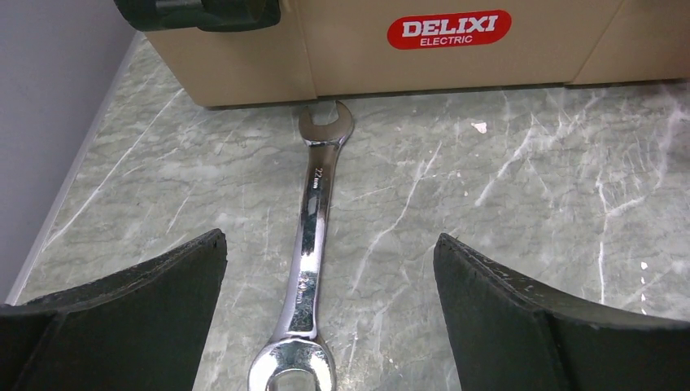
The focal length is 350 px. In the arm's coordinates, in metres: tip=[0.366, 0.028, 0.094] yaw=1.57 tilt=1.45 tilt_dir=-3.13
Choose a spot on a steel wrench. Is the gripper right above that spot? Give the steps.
Steel wrench: at (295, 350)
Spot straight below the gripper: (345, 295)
Error right in the image ~ -0.028 m
Error up in the image ~ -0.033 m
Image right, in the arm's axes = (cos(yaw), sin(yaw)) = (cos(1.57), sin(1.57)) = (0.001, 1.000)
Image up, in the arm's axes = (-sin(yaw), cos(yaw)) = (-1.000, 0.001)
Move = error right * image right + error up * image up = -0.028 * (0.001, 1.000) + (-0.033) * (-1.000, 0.001) = (0.033, -0.028) m
Goal = tip + move = (0.366, 0.028) + (0.033, -0.028) = (0.399, 0.000) m
Distance to move = sqrt(0.033**2 + (-0.028)**2) = 0.043 m
Lined up (within 0.02 m)? 0.043 >= 0.02, so no
